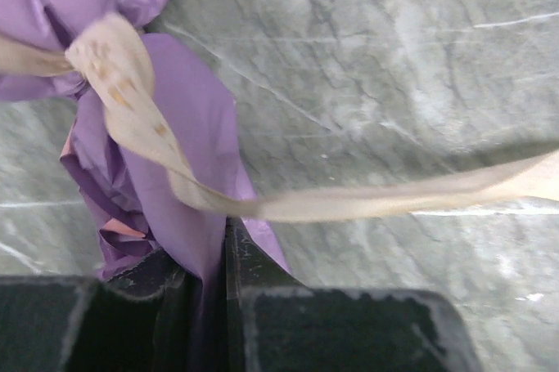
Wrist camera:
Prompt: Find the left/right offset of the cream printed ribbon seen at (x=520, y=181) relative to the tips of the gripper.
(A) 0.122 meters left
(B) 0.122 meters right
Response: B

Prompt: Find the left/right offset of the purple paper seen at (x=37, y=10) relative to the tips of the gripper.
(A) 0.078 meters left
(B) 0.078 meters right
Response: A

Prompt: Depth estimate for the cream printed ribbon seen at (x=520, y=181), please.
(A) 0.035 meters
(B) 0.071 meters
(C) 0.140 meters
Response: C

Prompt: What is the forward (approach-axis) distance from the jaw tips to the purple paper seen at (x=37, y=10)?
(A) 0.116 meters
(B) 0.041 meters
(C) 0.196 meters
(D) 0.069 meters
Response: D

